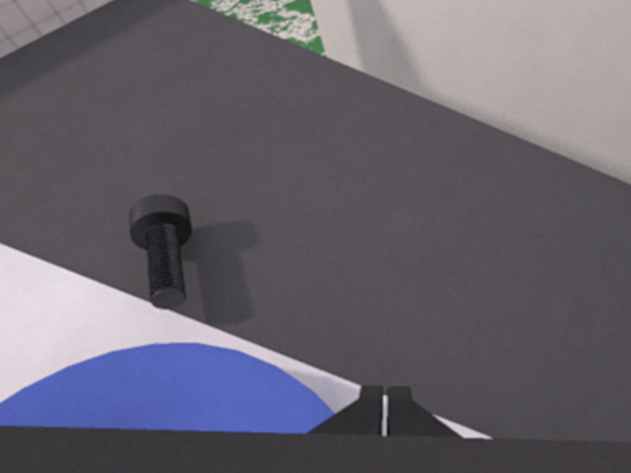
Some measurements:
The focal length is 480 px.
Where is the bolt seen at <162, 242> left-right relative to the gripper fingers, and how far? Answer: Probably 11.3cm to the left.
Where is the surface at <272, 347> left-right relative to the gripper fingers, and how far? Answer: Probably 5.3cm to the left.
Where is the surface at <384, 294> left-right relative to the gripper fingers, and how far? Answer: Probably 0.1cm to the left.
